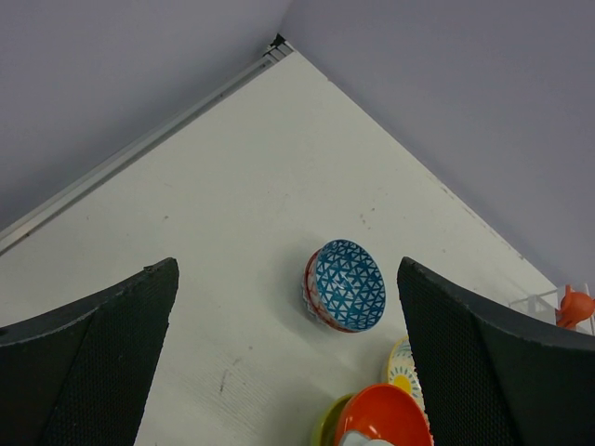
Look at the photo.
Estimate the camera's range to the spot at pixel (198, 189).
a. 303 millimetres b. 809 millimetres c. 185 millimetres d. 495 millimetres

d. 495 millimetres

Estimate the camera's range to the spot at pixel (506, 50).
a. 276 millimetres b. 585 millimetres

b. 585 millimetres

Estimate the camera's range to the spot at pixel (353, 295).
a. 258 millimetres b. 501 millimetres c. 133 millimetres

b. 501 millimetres

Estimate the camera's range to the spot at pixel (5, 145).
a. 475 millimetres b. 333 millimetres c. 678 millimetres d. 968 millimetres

b. 333 millimetres

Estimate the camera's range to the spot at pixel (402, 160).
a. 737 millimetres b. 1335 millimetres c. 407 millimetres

a. 737 millimetres

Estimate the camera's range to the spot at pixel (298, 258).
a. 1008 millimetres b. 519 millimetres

b. 519 millimetres

